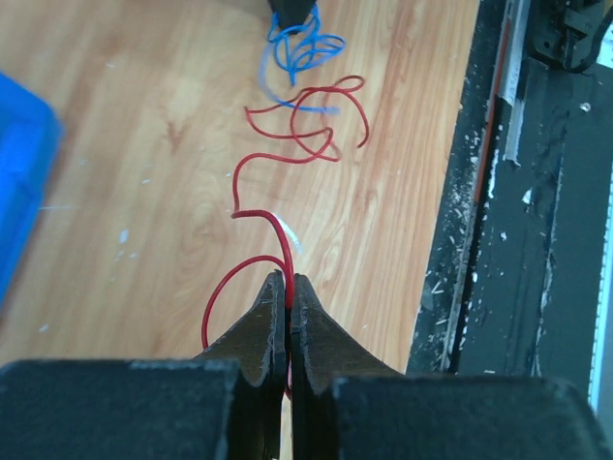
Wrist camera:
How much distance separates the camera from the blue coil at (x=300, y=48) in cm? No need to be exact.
around 32 centimeters
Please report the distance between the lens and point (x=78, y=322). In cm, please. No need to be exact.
around 25 centimeters
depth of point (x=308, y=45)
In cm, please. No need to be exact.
around 32 centimeters
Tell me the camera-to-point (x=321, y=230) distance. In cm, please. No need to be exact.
around 30 centimeters
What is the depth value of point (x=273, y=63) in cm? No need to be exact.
around 31 centimeters
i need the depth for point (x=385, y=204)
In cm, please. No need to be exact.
around 32 centimeters
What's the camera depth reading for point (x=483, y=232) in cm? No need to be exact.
around 33 centimeters
